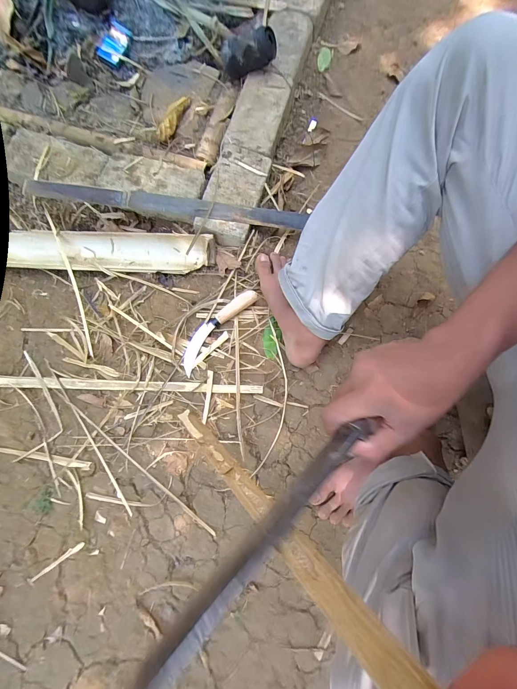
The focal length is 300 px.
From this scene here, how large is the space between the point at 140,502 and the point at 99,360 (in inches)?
11.13

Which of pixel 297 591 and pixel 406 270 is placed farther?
pixel 406 270

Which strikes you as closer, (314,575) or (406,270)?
(314,575)

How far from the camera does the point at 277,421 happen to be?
578 mm

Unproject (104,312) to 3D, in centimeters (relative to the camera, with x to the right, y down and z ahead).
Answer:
(-32.0, -6.7, 63.1)

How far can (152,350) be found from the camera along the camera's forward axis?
1.924 ft

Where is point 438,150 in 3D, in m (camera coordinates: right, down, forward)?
(0.201, -0.217, 0.340)

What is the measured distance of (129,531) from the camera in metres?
0.55

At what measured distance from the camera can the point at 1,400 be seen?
2.002ft

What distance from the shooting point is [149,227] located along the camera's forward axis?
649mm

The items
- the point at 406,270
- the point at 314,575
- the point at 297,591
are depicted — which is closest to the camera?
the point at 314,575

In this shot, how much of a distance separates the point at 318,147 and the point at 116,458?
2.624ft

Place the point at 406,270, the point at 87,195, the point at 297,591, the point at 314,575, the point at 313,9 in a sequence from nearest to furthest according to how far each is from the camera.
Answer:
the point at 314,575
the point at 297,591
the point at 87,195
the point at 406,270
the point at 313,9

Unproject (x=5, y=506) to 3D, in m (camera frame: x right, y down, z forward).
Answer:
(-0.473, 0.303, 0.569)

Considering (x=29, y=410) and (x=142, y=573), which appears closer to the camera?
(x=142, y=573)

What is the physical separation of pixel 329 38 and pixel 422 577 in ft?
3.92

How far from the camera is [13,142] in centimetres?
65.7

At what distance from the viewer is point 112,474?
0.56 meters

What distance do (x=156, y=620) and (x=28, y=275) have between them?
722 millimetres

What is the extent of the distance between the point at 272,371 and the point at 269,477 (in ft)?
0.64

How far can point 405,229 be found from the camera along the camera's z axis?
392mm

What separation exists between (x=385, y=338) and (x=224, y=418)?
35.7cm

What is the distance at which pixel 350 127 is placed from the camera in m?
0.77
